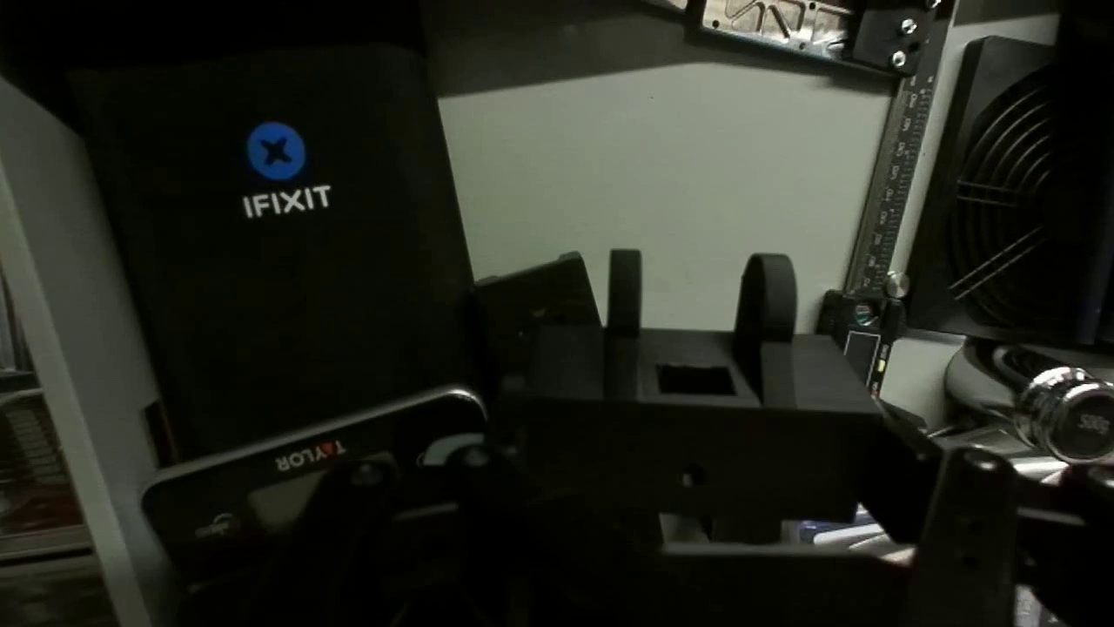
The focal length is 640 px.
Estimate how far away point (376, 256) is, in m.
0.26
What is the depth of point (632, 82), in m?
0.27
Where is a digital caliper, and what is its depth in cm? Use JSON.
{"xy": [893, 183], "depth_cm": 28.3}
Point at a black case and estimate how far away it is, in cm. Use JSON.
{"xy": [287, 287], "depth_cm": 26.0}
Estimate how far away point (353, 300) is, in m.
0.27
